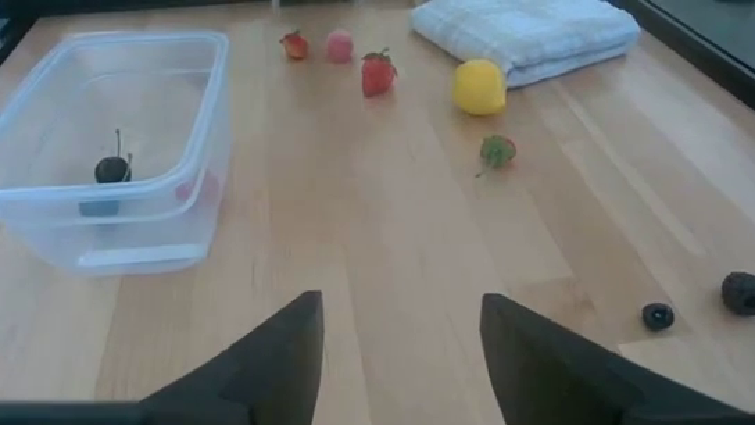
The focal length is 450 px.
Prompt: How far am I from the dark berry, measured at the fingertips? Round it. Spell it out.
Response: Twenty-four centimetres

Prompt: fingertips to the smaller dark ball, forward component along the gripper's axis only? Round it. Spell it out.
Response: Twelve centimetres

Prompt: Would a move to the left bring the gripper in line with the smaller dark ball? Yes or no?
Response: No

